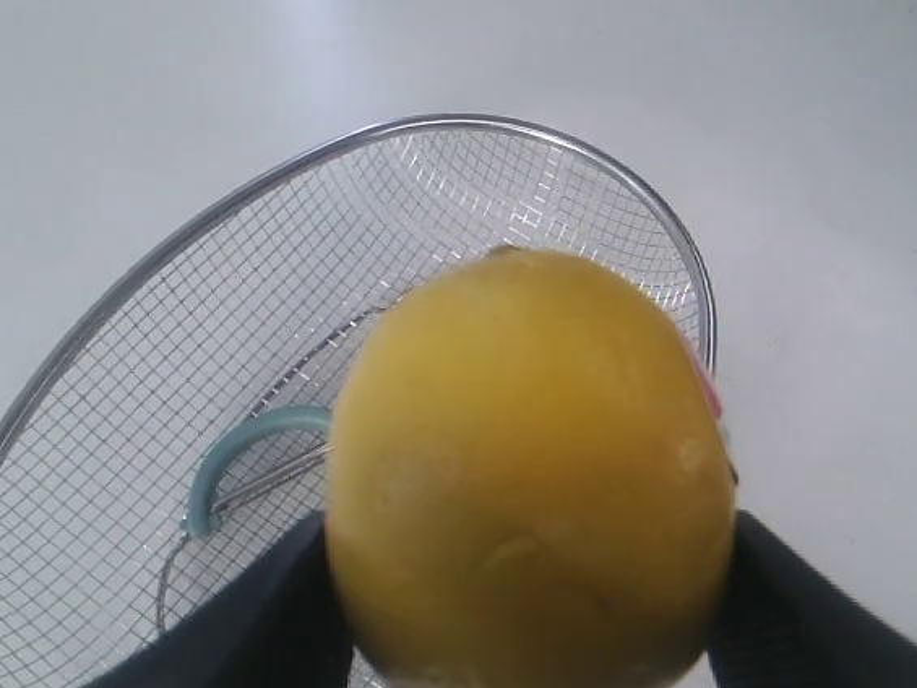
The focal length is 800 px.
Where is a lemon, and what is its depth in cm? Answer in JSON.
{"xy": [534, 489], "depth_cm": 9.0}
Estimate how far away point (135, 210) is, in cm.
38.7
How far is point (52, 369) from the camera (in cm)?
28.1
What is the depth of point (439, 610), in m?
0.091
